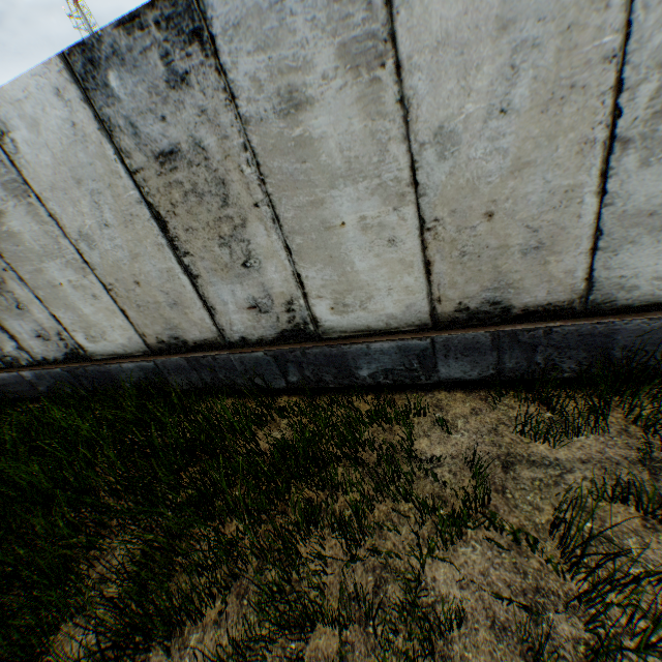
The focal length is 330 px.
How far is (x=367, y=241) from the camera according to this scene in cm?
290

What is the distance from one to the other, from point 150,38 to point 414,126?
6.54 ft

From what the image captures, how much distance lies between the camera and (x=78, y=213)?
342 centimetres

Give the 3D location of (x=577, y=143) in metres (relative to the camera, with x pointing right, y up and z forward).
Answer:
(1.62, 1.24, 2.18)

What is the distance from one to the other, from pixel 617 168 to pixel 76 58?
4029 mm

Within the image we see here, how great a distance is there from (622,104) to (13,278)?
6310 millimetres

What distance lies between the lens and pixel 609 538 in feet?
7.45

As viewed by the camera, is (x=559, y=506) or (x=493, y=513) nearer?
(x=493, y=513)

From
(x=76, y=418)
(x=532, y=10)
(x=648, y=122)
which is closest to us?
(x=532, y=10)

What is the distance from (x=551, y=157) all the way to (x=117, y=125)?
134 inches

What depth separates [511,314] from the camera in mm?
3004

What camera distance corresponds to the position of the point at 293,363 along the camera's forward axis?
396 centimetres

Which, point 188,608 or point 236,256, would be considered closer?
point 188,608

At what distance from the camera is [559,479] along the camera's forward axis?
8.72 ft

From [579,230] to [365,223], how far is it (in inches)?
63.4

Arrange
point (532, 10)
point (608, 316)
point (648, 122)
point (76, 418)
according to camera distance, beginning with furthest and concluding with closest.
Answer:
point (76, 418) > point (608, 316) > point (648, 122) > point (532, 10)

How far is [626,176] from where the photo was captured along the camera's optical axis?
222 centimetres

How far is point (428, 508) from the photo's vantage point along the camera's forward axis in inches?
104

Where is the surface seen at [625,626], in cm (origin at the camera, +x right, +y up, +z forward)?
(171, -172, 193)

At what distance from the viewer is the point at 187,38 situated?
7.63 feet

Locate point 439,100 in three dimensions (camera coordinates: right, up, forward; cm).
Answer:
(72, 154, 221)

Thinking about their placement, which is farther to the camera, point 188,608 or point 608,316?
point 608,316

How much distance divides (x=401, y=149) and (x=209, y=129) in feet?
5.03
